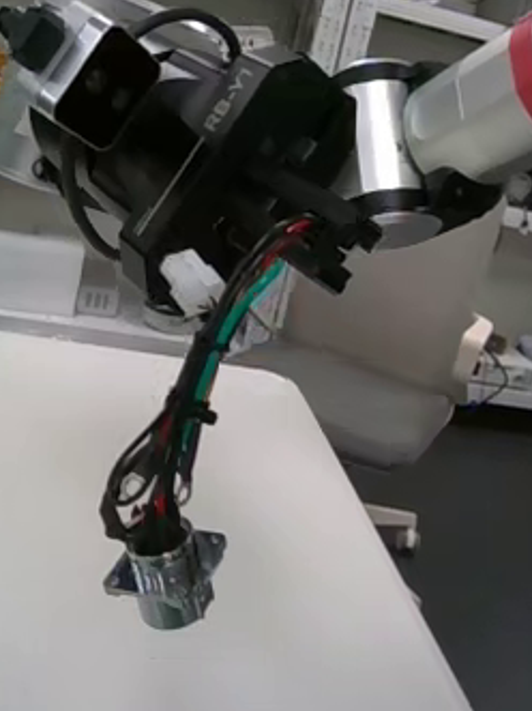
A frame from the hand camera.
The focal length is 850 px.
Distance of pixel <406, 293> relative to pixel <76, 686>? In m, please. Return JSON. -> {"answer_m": 1.59}
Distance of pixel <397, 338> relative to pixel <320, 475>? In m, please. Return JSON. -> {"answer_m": 1.20}
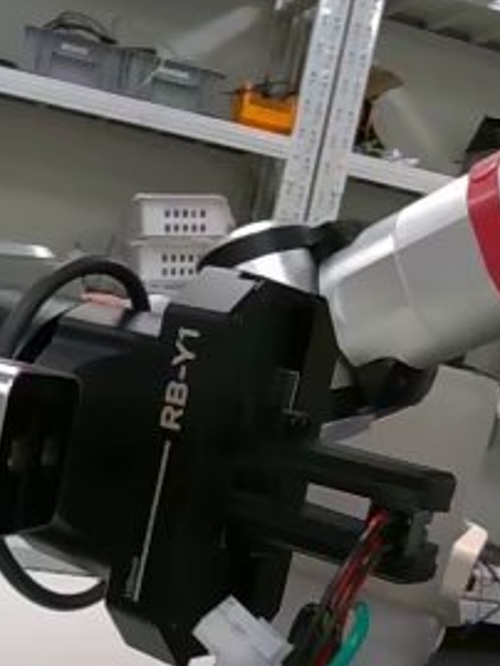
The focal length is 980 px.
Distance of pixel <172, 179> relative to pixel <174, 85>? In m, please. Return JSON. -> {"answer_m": 0.35}
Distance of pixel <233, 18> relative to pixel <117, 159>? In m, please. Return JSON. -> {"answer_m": 0.58}
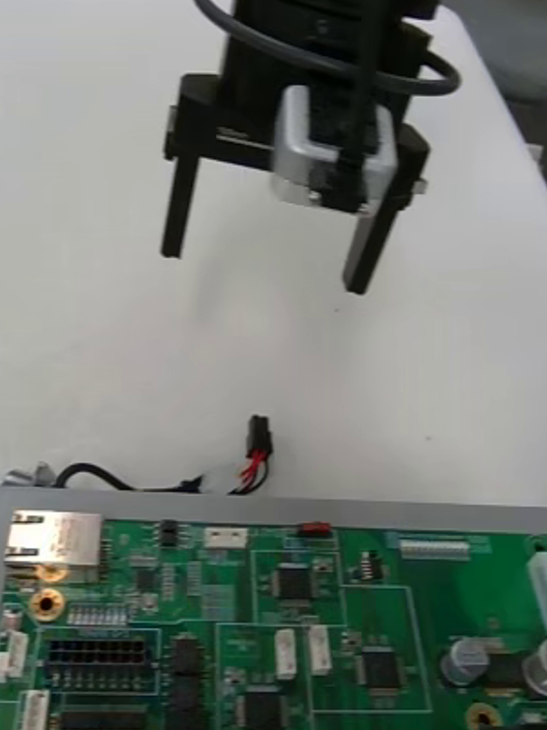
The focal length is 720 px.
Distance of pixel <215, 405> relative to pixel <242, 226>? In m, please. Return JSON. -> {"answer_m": 0.18}
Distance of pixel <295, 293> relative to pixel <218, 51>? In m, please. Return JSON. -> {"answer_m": 0.37}
